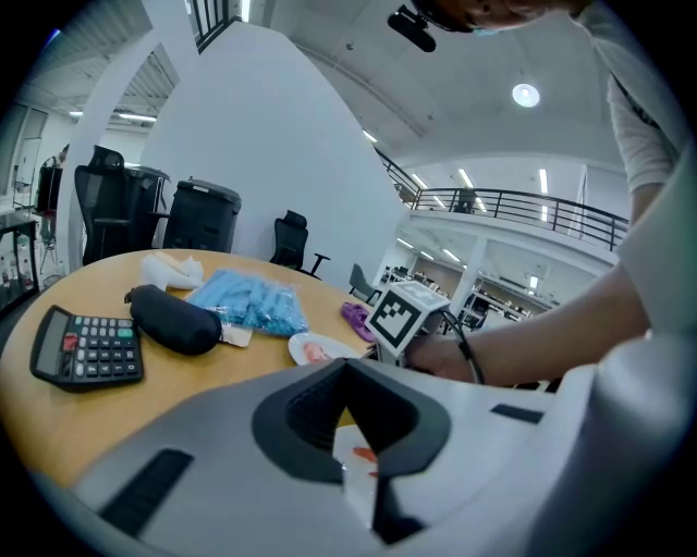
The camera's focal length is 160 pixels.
| the point at (x=370, y=318) depth (from camera) | 0.7 feet. |
| camera-to-point at (x=463, y=172) distance | 11.5 feet. |
| camera range to the point at (x=320, y=225) | 7.3 feet. |
| the point at (x=453, y=224) vs the point at (x=292, y=159) farther | The point at (x=453, y=224). |
| the point at (x=208, y=233) distance from viewpoint | 3.4 feet. |
| depth of the point at (x=356, y=280) | 6.4 feet. |
| Distance (the point at (x=320, y=225), the point at (x=356, y=280)) | 3.1 feet. |
